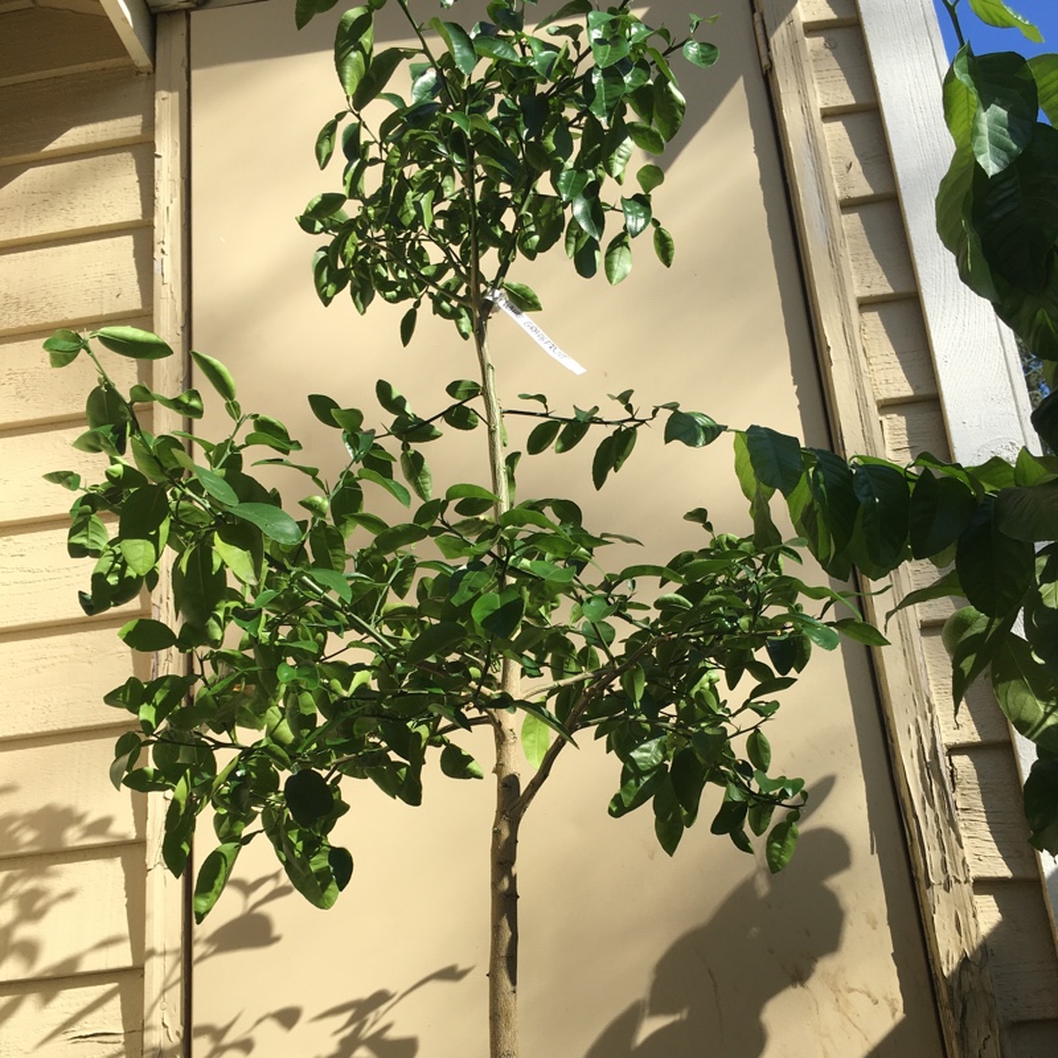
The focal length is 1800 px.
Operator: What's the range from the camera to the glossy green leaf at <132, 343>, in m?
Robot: Estimated at 1.702 m.
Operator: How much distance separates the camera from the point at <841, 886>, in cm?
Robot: It's roughly 246.5 cm from the lens.
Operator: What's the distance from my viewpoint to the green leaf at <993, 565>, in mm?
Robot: That's 1547 mm.
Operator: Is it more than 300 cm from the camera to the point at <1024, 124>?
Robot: No
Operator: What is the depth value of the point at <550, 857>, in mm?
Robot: Looks like 2522 mm.
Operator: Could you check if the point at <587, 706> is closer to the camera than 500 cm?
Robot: Yes
